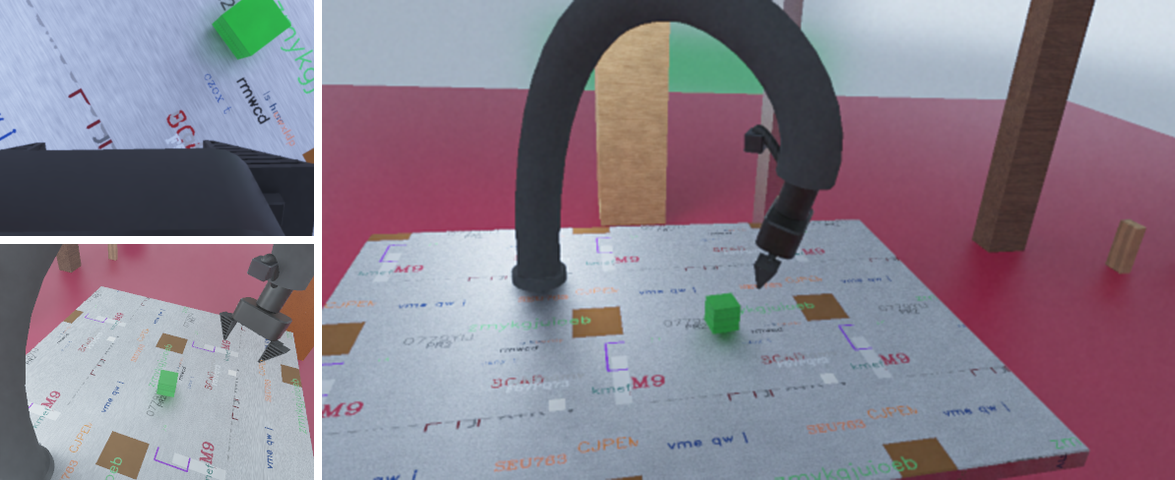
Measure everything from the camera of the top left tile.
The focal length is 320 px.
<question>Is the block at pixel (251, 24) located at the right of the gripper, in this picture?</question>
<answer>yes</answer>
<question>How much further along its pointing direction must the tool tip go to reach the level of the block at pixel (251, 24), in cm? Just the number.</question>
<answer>13.5</answer>
